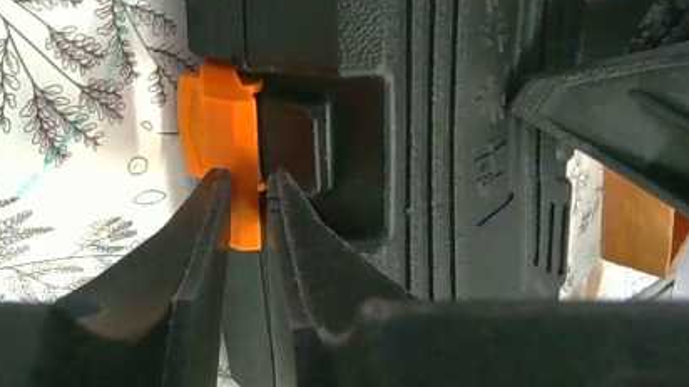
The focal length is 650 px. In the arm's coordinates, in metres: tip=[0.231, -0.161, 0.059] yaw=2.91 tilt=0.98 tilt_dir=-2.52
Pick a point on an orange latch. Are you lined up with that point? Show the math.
Orange latch: at (218, 108)
Spot straight below the gripper: (126, 142)
Offset right in the picture ~ 0.009 m
Offset up in the picture ~ 0.013 m
Picture right, in the arm's axes = (cos(yaw), sin(yaw)) = (cos(2.91), sin(2.91)) = (-0.973, 0.230)
Picture up, in the arm's axes = (-sin(yaw), cos(yaw)) = (-0.230, -0.973)
Move = offset right * picture right + offset up * picture up = 0.009 * (-0.973, 0.230) + 0.013 * (-0.230, -0.973) = (-0.012, -0.011) m
Target = tip + move = (0.231, -0.161) + (-0.012, -0.011) = (0.219, -0.172) m
Length of the move = sqrt((-0.012)**2 + (-0.011)**2) = 0.016 m
Lined up (within 0.02 m)? 0.016 < 0.02, so yes
